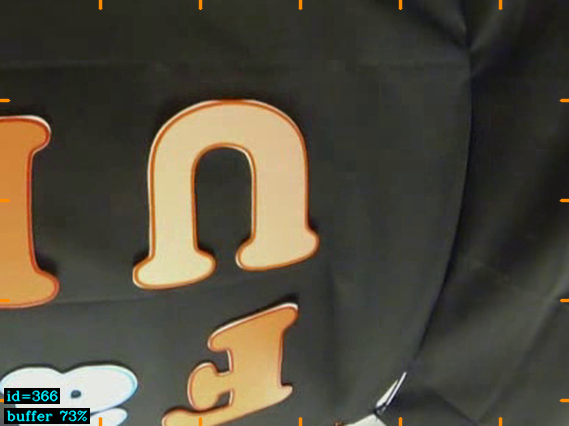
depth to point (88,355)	639 millimetres
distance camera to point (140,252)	621 millimetres
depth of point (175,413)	757 millimetres
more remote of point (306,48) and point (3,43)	point (306,48)
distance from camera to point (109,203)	582 millimetres
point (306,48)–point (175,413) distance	746 millimetres
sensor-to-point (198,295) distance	696 millimetres
